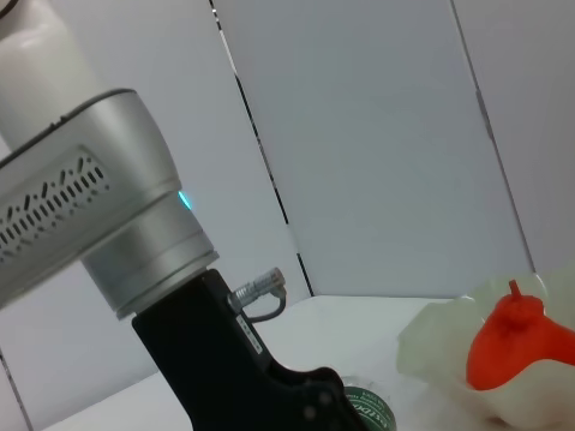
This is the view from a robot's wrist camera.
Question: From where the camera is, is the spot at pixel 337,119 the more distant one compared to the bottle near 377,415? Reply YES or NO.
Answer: YES

